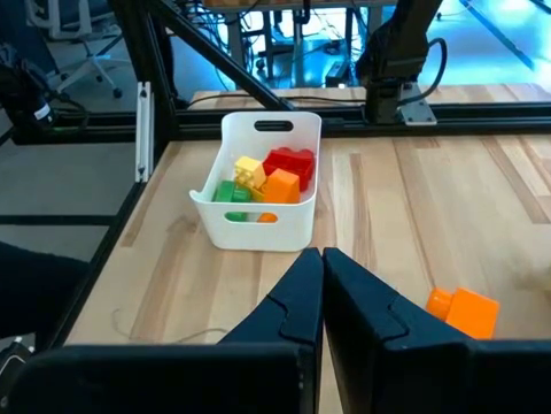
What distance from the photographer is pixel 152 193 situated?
21.28 inches

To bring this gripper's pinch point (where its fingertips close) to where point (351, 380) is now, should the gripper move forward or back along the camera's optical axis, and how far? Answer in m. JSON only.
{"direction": "back", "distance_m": 0.029}

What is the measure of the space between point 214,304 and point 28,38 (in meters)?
3.143

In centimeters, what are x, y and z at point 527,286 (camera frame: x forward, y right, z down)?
(37.6, 26.3, 8.3)

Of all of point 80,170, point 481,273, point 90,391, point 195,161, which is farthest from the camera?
point 80,170

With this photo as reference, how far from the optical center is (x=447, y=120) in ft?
1.968

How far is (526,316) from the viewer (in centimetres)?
35.2

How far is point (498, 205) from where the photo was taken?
1.535ft

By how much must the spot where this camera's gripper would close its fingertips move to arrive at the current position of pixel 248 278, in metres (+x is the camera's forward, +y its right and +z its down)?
(0.307, -0.044, 0.061)

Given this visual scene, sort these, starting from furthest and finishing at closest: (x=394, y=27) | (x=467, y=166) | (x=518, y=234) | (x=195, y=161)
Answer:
(x=195, y=161) > (x=467, y=166) > (x=394, y=27) > (x=518, y=234)

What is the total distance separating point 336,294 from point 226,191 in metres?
0.405

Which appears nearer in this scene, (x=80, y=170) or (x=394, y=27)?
(x=394, y=27)

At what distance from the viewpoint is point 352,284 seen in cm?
8.0

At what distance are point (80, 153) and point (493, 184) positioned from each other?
7.448ft

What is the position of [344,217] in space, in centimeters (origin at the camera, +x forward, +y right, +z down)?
(47.5, 8.9, 1.4)

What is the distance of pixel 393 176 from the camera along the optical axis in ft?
1.734

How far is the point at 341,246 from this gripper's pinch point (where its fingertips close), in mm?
337

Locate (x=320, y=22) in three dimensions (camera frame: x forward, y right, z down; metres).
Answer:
(2.800, 0.346, -1.398)

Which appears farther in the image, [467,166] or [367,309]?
[467,166]

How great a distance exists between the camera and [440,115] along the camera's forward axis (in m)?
0.621

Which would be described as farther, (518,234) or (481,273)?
(518,234)

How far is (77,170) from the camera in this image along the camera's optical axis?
209.9cm

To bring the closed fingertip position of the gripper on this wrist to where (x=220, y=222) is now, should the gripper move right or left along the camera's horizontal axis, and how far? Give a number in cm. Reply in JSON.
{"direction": "left", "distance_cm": 7.5}

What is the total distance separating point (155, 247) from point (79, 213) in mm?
1577

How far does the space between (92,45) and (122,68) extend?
1.325 feet

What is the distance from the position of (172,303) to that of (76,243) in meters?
1.487

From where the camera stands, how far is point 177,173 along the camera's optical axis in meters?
0.572
